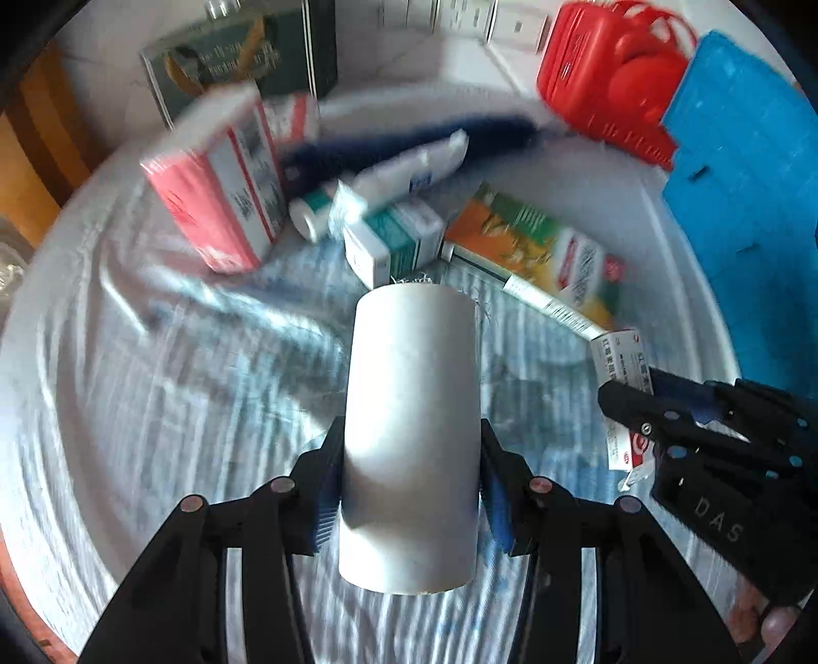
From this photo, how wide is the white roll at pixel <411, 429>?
4.7 centimeters
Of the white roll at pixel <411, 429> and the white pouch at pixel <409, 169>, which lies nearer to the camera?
the white roll
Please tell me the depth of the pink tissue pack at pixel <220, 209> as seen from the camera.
15.2 centimeters
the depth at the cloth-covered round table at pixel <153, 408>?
17.0 centimeters
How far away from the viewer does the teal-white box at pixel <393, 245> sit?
18.6 centimeters
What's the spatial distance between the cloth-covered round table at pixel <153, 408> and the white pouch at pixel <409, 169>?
25.1 centimeters
